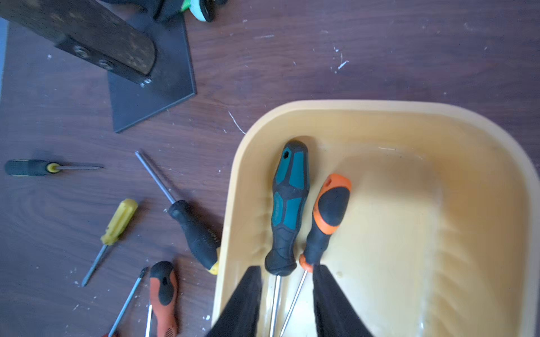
[request] would 5.4 in of forward travel leave the gripper short of the orange-and-black screwdriver at pixel <332, 198>
A) No
B) Yes
[reply] A)
[request] Depth to the yellow-and-black screwdriver at pixel <126, 208>, please.
A) 18.2 in
B) 9.2 in
[reply] B)
[request] Which way in the onboard image, up or down, gets the tool pointing at the teal-and-black screwdriver at pixel <291, 178>?
A) up
B) down
[reply] A)
[request] What two moves in the plane perpendicular to the gripper's axis would put the TCP in line with the orange-and-black screwdriver at pixel <332, 198>?
A) right by 1.6 in, up by 0.2 in
B) left by 1.6 in, up by 0.2 in
[reply] A)
[request] State the gripper-frame displacement from the fingertips to the orange screwdriver at pixel <164, 283>.
A) right by 5.0 in, down by 4.3 in, forward by 2.7 in
B) left by 5.0 in, up by 4.3 in, forward by 2.7 in
C) left by 5.0 in, down by 4.3 in, forward by 2.7 in
D) right by 5.0 in, up by 4.3 in, forward by 2.7 in
[reply] C)
[request] The yellow-and-black screwdriver at pixel <126, 208> right of the gripper?
A) Yes
B) No
[reply] B)
